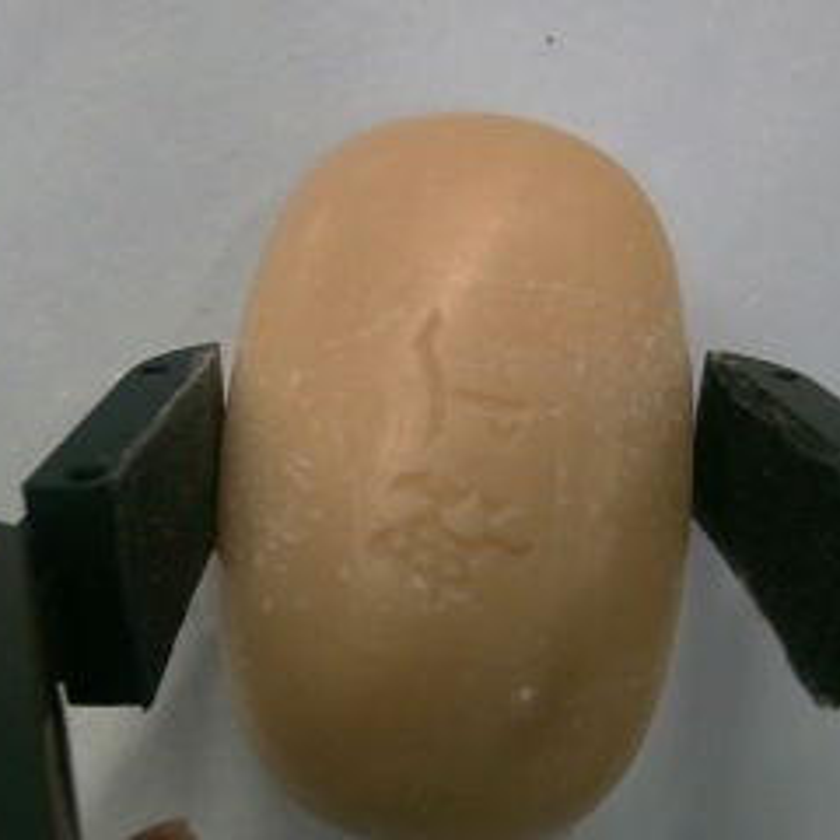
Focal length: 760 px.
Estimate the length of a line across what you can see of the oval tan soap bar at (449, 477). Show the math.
True size ≈ 5.4 cm
Edges: (225, 477), (687, 477)
Apparent size = 687 − 225 = 462 px
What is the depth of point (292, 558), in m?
0.083
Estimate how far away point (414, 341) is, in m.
0.083
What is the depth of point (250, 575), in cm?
8.6
